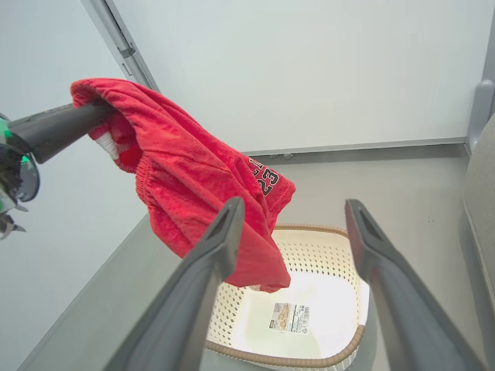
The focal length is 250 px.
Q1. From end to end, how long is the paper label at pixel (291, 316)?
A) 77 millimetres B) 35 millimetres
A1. A

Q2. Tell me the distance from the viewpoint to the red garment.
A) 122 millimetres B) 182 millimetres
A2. B

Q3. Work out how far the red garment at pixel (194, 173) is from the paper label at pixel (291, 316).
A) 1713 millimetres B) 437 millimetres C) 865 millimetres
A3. B

